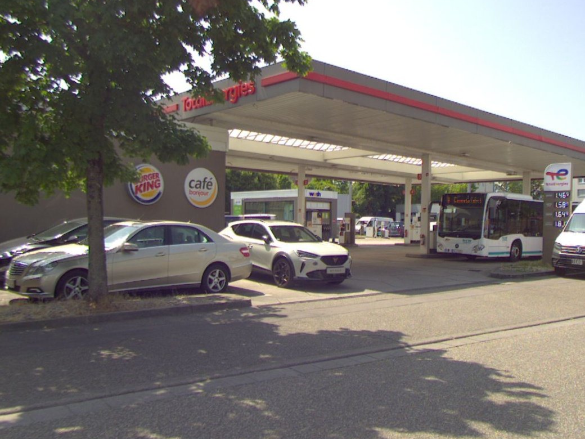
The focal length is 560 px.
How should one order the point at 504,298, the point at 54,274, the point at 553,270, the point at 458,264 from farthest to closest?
the point at 458,264 → the point at 553,270 → the point at 504,298 → the point at 54,274

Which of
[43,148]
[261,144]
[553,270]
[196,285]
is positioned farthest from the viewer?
[261,144]

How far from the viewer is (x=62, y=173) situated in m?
9.06

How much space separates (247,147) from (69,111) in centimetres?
2063

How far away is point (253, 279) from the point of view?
555 inches

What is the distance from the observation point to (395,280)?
1488 centimetres

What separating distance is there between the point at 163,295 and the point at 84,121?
12.4 ft

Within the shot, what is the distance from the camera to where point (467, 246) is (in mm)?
23936

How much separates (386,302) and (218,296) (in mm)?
3331

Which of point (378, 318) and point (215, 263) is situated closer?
point (378, 318)

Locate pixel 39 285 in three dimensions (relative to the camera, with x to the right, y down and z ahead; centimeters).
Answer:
(-416, 104, 921)

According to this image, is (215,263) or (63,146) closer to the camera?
(63,146)

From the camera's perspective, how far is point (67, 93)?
7940mm

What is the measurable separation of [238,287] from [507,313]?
18.4 ft

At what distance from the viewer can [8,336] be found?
22.8 ft

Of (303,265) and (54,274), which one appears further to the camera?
(303,265)

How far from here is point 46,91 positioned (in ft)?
26.0

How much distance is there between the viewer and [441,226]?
1000 inches

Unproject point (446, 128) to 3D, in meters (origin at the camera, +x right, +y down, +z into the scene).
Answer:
(5.88, -3.35, 21.32)

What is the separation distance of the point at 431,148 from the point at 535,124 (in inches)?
189

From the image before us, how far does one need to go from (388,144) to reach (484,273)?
30.3 feet

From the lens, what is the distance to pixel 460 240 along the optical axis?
2422 cm

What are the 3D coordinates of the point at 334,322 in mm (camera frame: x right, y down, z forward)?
(664, 1553, 8686)
